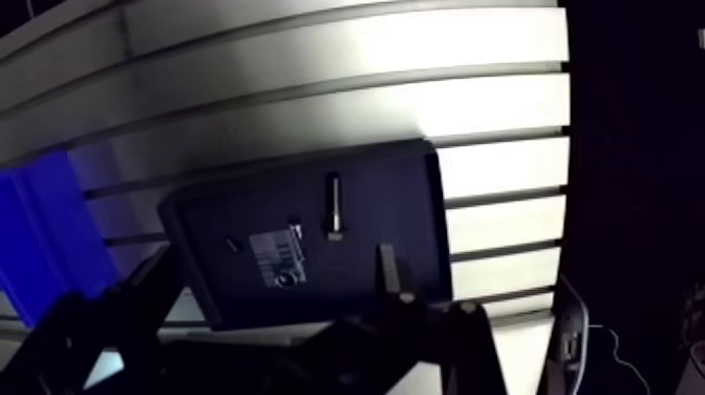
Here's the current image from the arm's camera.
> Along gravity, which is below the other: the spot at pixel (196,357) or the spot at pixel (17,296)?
spot at pixel (17,296)
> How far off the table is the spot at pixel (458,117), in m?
0.000
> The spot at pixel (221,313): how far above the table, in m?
0.025
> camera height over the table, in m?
0.281
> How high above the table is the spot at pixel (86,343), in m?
0.200
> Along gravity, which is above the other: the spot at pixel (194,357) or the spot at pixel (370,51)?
spot at pixel (194,357)
